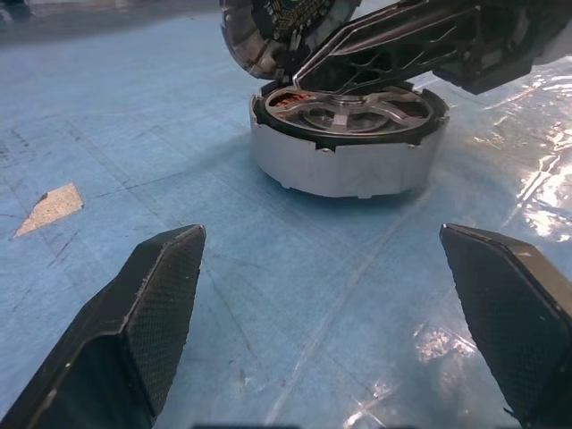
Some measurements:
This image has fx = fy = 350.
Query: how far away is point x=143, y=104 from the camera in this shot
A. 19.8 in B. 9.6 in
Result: B. 9.6 in
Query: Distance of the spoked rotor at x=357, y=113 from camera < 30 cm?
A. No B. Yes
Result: B. Yes
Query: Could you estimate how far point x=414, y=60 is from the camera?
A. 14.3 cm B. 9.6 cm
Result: A. 14.3 cm
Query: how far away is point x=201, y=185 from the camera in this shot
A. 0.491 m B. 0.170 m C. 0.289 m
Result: B. 0.170 m
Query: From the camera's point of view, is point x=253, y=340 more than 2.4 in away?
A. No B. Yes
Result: B. Yes
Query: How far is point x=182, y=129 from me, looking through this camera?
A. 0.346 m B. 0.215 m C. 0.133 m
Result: B. 0.215 m
